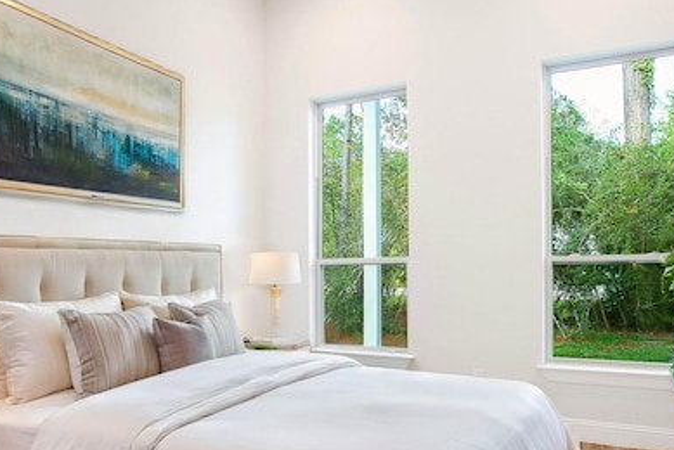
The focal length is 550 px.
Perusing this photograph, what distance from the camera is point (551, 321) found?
365 centimetres

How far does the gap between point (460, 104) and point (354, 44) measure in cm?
103

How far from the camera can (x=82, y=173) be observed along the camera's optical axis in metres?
3.14

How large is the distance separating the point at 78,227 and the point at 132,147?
0.61 m

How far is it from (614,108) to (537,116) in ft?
1.65

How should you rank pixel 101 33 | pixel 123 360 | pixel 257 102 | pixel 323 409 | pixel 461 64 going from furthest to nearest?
pixel 257 102
pixel 461 64
pixel 101 33
pixel 123 360
pixel 323 409

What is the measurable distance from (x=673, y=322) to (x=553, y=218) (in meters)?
0.98

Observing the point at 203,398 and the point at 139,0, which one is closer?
the point at 203,398

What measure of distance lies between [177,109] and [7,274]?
1615 millimetres

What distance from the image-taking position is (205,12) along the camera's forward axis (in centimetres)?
414

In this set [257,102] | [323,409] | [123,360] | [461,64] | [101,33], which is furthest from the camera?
[257,102]

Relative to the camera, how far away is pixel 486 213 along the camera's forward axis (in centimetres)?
376

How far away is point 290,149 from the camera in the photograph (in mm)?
4601

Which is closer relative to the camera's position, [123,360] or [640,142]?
[123,360]

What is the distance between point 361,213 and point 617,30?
85.3 inches

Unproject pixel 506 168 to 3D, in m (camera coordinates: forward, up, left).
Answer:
(3.71, 0.38, -1.15)

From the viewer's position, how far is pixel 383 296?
4.28m

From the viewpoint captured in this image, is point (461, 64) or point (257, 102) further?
point (257, 102)

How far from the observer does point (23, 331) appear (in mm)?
2415

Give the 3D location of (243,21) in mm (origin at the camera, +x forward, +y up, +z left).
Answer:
(4530, 1608, 734)

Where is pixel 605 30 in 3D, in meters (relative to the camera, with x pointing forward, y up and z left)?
(3.50, 1.23, -1.71)

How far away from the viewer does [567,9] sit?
362 cm

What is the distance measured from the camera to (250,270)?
433cm
